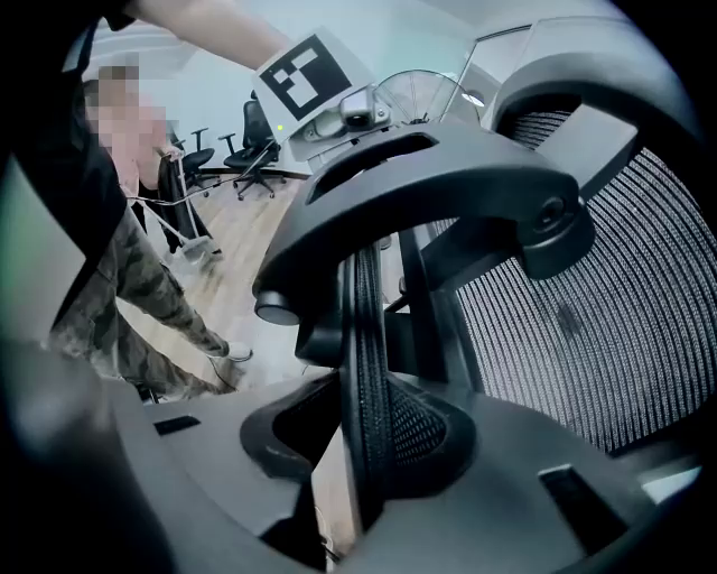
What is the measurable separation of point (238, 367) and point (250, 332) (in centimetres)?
22.0

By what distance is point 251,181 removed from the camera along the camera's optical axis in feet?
5.008

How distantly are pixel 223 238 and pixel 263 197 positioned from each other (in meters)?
0.689

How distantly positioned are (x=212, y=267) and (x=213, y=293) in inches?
9.37

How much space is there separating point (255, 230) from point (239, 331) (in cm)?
90.9

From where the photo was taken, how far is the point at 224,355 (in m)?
0.748

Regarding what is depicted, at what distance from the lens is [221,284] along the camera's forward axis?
3.316ft

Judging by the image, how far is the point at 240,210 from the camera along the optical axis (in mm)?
1413

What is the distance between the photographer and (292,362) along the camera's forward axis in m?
0.901

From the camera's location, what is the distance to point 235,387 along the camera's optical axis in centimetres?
73.1

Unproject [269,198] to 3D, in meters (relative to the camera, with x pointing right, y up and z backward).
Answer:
(-0.990, 0.964, -1.595)

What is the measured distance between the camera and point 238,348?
2.681 feet

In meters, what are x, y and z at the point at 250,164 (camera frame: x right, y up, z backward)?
(-1.002, 1.124, -1.181)

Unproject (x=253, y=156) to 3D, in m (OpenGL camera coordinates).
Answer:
(-1.054, 1.297, -1.262)

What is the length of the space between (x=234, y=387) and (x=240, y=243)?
42.77 inches

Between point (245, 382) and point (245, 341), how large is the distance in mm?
244

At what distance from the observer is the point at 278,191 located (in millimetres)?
1706

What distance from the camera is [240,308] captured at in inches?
38.20
